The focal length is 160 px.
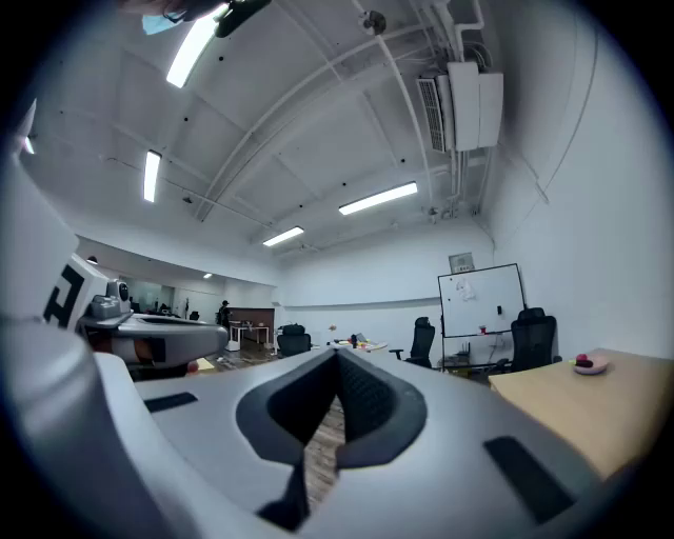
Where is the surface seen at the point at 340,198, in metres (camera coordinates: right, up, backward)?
(0.005, 1.433, -2.932)

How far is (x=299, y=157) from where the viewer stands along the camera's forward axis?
6.993ft

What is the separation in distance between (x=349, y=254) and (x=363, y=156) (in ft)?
7.852

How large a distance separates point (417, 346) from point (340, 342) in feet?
3.962

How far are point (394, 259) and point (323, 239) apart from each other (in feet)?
6.353

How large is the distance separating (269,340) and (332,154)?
234.77 inches

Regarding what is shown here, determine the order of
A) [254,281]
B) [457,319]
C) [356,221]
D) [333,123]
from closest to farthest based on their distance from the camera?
[333,123]
[457,319]
[356,221]
[254,281]

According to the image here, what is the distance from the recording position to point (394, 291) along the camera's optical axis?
333.0 cm

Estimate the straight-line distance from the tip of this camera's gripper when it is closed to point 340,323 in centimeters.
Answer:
406.1

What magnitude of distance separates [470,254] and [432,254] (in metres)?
0.767

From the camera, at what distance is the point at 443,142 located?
1281 mm

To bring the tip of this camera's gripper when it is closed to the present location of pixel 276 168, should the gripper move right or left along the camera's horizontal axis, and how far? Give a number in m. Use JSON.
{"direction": "left", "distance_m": 1.091}

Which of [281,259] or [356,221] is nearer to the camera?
[356,221]

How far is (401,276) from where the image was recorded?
3.295 m

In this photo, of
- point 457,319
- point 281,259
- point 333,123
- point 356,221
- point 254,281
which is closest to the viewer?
point 333,123

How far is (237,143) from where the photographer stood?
1.833 meters

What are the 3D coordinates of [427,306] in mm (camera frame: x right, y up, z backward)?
(1763, -716, -2964)

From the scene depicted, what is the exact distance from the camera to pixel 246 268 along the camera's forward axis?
431.3cm

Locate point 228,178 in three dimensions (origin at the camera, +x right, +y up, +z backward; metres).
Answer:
(-2.103, 1.750, -2.353)

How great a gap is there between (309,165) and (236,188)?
146.1cm

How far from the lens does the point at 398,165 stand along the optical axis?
2212mm

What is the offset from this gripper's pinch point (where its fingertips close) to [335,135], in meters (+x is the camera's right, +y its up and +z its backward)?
(-0.062, 1.949, -1.696)

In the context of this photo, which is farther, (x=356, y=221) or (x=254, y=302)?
(x=254, y=302)

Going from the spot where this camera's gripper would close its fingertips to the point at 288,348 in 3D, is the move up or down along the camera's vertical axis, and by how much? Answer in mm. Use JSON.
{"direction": "down", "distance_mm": 1091}

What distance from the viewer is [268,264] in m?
4.955

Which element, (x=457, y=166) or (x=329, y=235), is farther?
(x=329, y=235)

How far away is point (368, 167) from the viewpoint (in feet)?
7.566
